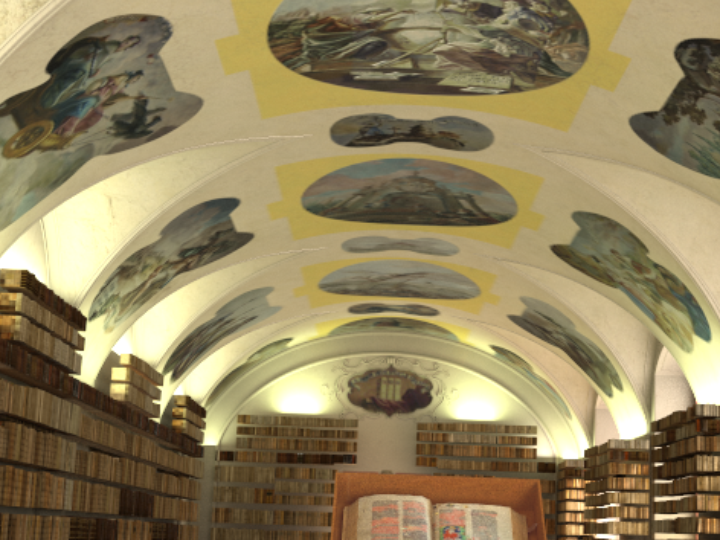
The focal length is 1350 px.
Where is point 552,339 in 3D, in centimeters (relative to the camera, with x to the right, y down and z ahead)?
(465, 167, 3238)

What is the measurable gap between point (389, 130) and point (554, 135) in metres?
2.51

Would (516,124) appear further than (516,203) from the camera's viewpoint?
No

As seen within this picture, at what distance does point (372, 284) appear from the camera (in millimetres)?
32122

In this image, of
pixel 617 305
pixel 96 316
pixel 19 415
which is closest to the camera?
pixel 19 415

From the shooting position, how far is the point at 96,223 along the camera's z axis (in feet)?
69.2

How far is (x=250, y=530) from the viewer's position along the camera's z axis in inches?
1473

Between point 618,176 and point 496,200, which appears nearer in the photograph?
point 618,176

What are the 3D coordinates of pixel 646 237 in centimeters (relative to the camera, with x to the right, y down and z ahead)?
(455, -52, 2133)

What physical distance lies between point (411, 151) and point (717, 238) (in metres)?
4.95

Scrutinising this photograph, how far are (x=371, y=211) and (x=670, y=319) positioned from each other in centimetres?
575

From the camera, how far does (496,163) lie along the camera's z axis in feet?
69.1

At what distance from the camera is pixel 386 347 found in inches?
1544

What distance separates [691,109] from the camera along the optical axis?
16030 mm

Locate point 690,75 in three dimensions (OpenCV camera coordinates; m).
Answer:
(3.74, -2.20, 15.20)

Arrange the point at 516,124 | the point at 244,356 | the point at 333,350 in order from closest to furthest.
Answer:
the point at 516,124 → the point at 244,356 → the point at 333,350

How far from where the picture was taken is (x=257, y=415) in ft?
125

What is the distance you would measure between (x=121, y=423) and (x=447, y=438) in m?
14.2

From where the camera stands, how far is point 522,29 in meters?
15.6

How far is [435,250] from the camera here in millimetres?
28015

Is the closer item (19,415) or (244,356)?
(19,415)

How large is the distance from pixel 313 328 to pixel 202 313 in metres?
8.67

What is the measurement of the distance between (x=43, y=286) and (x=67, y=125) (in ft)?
10.8
